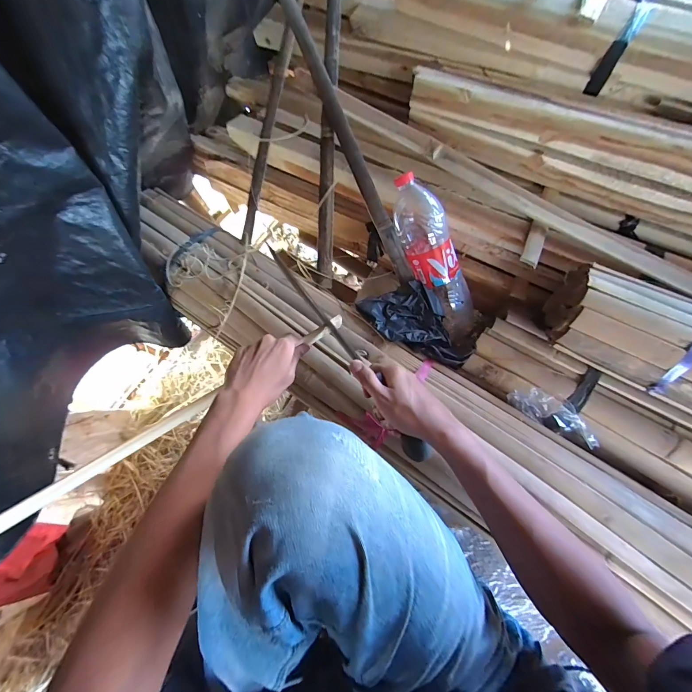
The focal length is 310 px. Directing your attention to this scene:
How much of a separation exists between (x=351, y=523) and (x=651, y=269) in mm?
604

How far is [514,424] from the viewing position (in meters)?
0.48

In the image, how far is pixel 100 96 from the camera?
38.8cm

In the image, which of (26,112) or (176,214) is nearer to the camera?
(26,112)

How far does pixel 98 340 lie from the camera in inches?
26.05

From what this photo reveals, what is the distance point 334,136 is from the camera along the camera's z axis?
1.938 feet

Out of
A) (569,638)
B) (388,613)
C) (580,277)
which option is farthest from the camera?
(580,277)

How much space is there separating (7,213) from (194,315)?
27.9 cm

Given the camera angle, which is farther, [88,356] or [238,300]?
[88,356]

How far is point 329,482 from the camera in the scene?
0.20 metres

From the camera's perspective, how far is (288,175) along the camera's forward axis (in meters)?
0.66

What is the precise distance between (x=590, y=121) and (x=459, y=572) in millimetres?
646

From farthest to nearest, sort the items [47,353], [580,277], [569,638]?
[47,353]
[580,277]
[569,638]

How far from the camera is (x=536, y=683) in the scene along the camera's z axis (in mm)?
331

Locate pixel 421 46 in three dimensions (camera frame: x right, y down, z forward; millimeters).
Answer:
(150, -602, 628)

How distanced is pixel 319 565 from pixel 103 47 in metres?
0.57

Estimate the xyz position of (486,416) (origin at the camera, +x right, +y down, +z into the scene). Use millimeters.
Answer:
(213, 108, 487)

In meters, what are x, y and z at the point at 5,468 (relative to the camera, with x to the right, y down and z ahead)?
(-0.576, 0.208, 0.520)

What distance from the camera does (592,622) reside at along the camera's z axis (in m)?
0.30

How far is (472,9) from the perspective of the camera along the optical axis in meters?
0.56

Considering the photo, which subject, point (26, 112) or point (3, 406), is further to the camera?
point (3, 406)

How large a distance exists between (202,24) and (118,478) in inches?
46.88

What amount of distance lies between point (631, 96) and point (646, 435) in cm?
54.9
